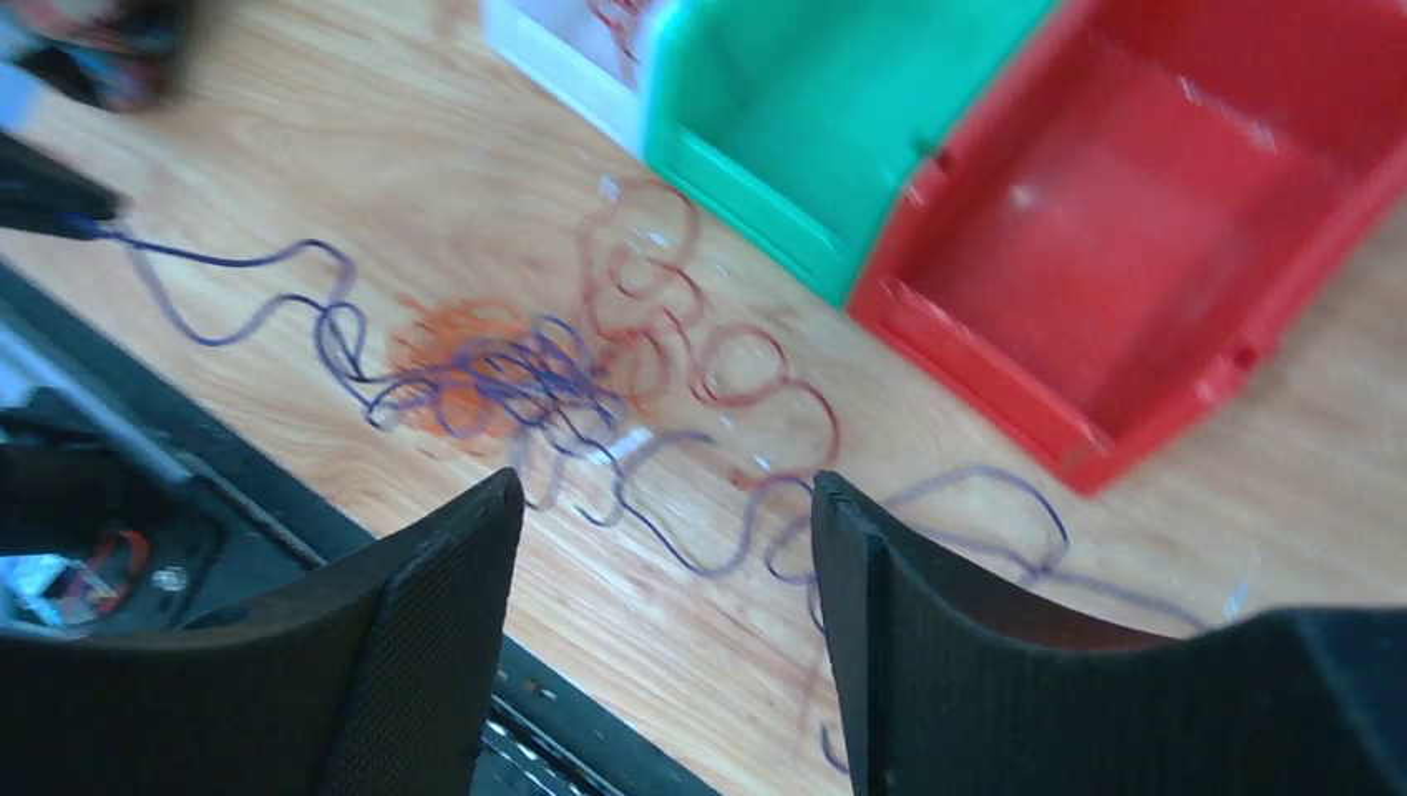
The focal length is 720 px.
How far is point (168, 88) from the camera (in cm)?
49.1
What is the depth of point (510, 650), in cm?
35.9
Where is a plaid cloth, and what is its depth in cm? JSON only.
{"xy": [95, 45], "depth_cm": 44.0}
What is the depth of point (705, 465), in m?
0.338
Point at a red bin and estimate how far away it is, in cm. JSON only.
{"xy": [1130, 216], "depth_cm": 30.0}
